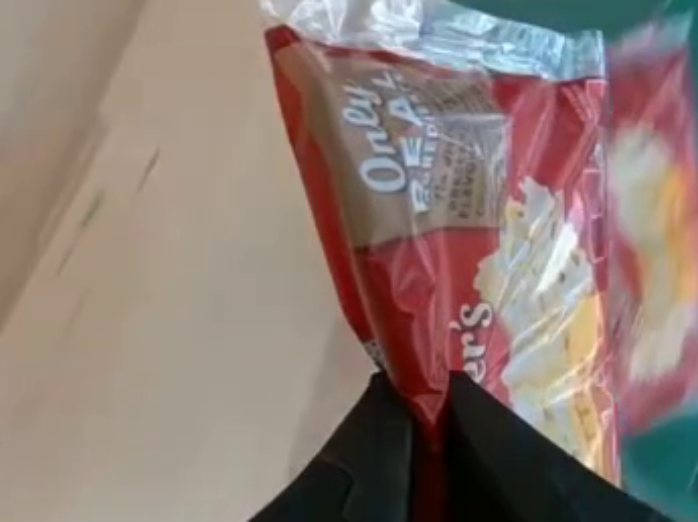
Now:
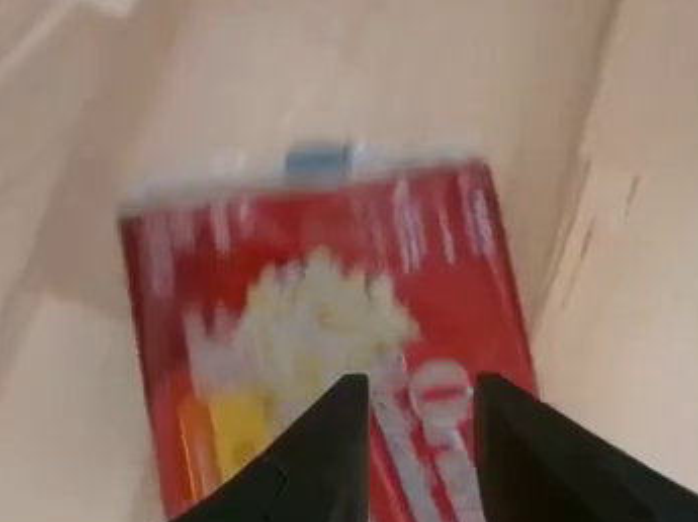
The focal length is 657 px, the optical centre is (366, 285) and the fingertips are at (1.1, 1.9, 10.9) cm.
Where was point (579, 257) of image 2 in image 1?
[79, 228]
